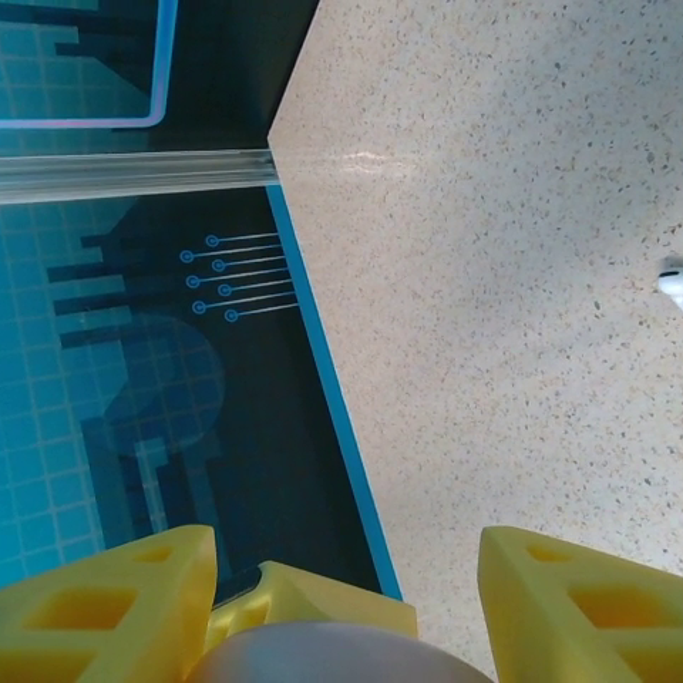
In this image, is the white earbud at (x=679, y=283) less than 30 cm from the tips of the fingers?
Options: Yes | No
Yes
